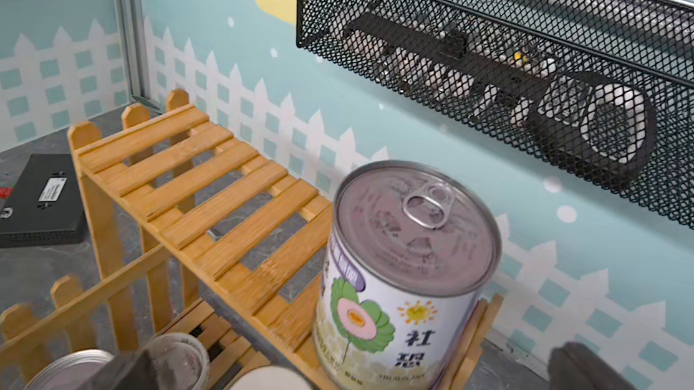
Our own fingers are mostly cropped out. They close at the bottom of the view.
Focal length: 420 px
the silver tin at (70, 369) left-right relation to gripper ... Left
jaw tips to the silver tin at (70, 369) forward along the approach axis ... 15 cm
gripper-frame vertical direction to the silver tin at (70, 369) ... Down
